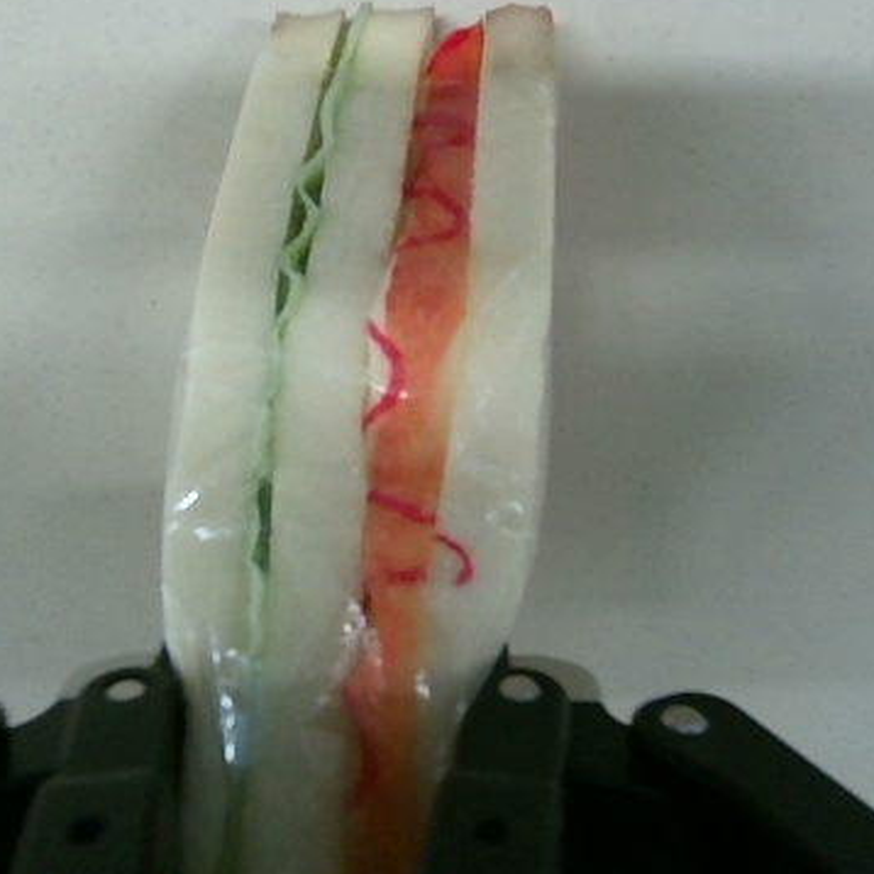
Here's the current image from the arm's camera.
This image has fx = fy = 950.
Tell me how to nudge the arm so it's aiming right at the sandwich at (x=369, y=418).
Right by 0.5 cm, up by 4.5 cm
